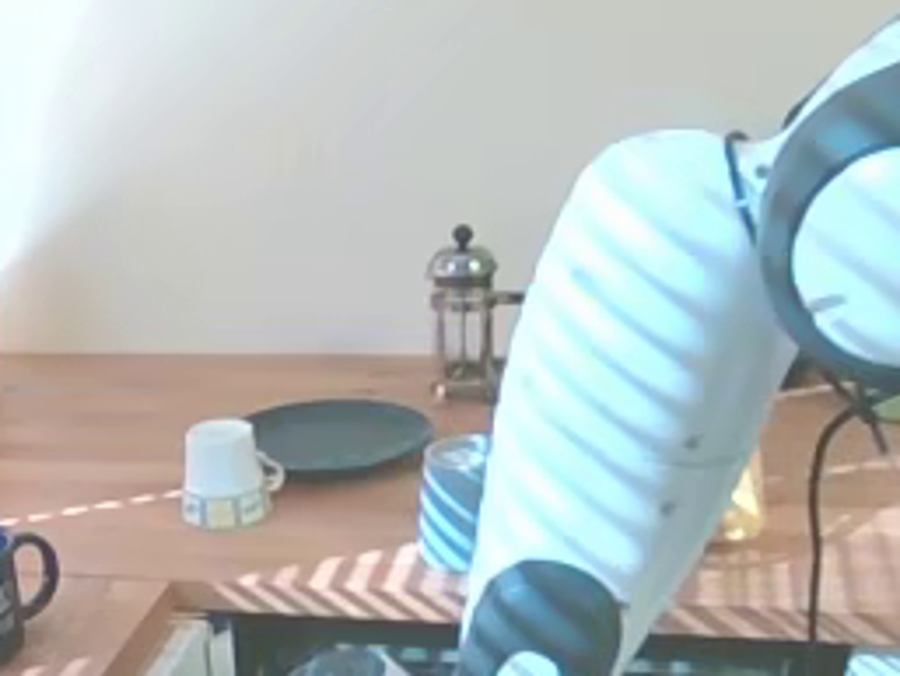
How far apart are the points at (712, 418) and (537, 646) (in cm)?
12.2
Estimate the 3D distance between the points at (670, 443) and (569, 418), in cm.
4.4
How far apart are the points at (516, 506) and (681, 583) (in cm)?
8.1
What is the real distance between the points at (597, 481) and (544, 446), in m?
0.030
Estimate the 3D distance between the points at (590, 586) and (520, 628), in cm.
3.9
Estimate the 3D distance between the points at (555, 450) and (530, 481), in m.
0.020
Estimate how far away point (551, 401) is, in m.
0.607
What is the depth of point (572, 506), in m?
0.598
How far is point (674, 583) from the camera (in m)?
0.594
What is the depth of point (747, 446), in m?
0.603
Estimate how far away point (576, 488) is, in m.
0.598
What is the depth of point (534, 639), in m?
0.602
